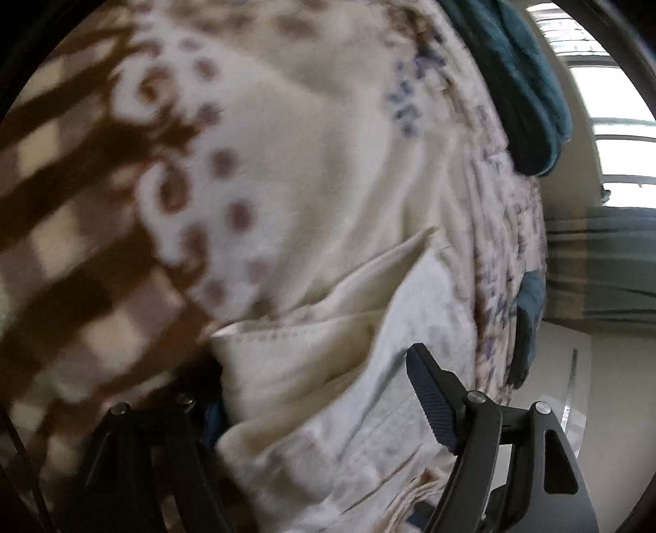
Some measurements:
1. Please report the distance between the lens and the point at 342,333. [inches]
about 4.3 inches
2. Camera distance of the point at 518,304 (inches)?
about 19.3 inches
3. What depth does the camera see the point at 230,408 at (inches)?
about 3.2 inches
